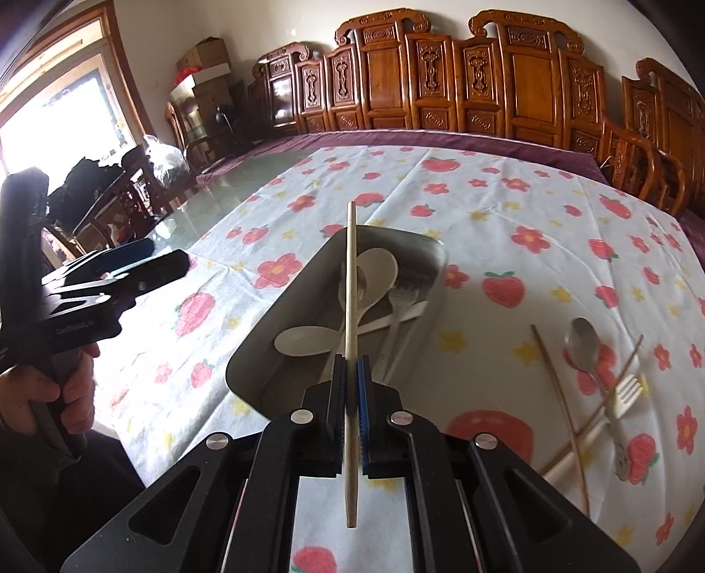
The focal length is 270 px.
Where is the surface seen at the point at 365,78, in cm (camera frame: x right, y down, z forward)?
(7.5, -110.2, 103.6)

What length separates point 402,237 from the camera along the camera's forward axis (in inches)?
10.47

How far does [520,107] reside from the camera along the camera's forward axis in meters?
0.754

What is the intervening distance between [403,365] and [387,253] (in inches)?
5.22

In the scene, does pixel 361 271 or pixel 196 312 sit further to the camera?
pixel 196 312

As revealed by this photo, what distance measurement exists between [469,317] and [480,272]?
6.5 cm

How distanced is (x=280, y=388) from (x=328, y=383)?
0.150m

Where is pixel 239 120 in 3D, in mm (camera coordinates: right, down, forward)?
(-763, -1205, 1448)

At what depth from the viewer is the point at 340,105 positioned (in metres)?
1.197

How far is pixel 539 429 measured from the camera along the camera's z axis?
0.512 feet

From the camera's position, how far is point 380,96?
3.498 feet

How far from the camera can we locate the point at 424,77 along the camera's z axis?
2.953 ft

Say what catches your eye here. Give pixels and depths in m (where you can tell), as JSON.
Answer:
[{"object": "steel spoon", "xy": [583, 341]}, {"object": "pale fork", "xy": [626, 392]}, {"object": "tablecloth", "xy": [506, 207], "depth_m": 0.349}, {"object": "tray", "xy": [260, 349], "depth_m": 0.225}, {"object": "pale chopstick", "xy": [350, 309], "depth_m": 0.136}, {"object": "white fork", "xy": [403, 299], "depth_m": 0.257}]

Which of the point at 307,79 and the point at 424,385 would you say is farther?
the point at 307,79

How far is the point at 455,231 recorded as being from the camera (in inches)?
13.06

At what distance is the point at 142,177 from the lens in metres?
1.223

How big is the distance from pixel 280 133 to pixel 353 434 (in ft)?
6.091

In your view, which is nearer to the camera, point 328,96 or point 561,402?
point 561,402
